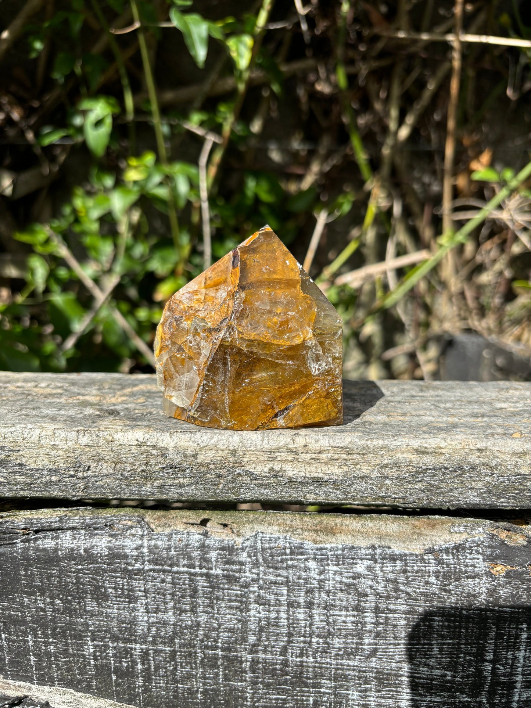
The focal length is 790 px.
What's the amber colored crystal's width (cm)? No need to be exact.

6 cm

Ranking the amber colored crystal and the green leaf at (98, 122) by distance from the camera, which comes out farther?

The green leaf

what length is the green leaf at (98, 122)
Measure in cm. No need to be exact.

3 cm

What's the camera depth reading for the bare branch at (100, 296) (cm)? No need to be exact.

45 cm

